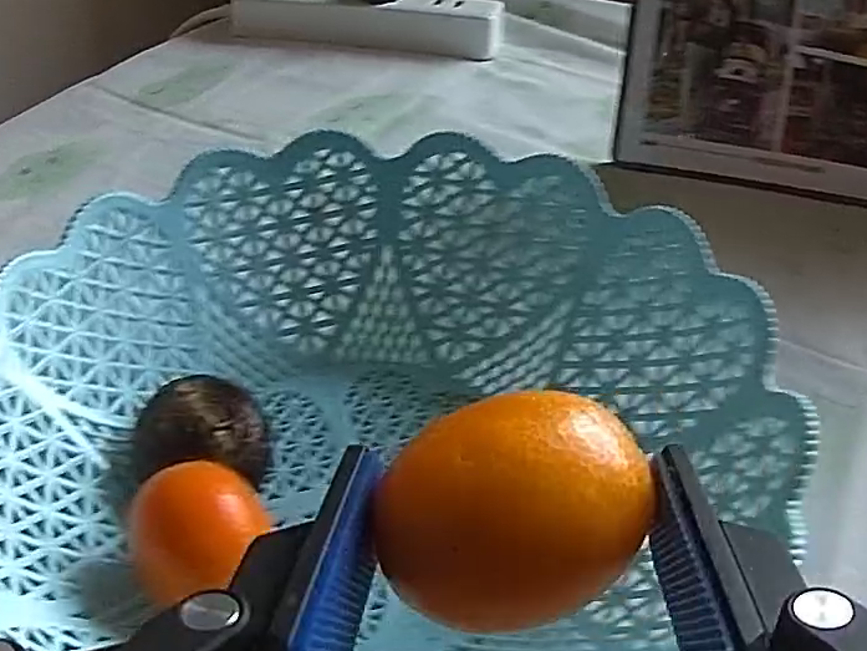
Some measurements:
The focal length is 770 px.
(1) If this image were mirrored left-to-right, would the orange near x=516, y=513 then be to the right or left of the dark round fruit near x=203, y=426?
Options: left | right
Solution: left
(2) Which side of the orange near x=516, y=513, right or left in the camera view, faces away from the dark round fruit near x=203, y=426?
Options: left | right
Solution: right
